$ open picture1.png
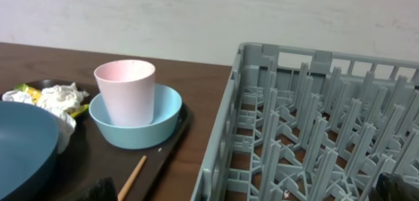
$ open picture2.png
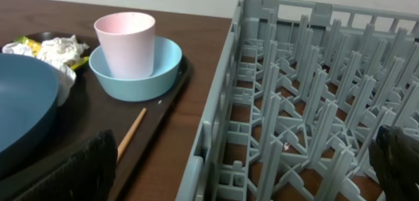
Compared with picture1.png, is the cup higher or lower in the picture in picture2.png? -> higher
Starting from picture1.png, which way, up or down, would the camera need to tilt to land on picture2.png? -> down
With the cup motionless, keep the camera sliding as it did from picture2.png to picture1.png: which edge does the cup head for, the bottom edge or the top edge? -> the bottom edge
